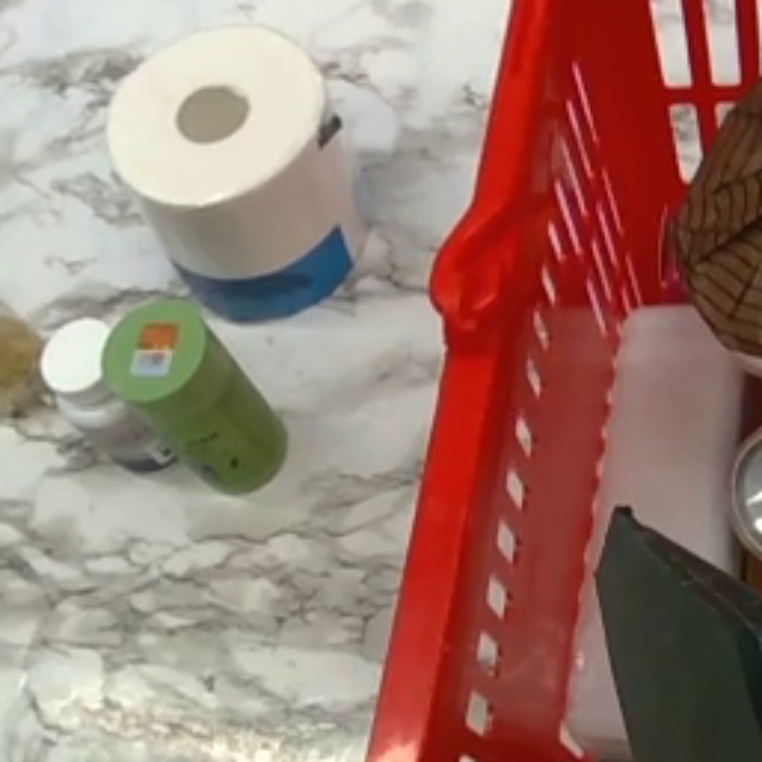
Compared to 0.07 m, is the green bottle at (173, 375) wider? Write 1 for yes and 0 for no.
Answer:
0
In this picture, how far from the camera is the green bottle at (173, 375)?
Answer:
0.490 m
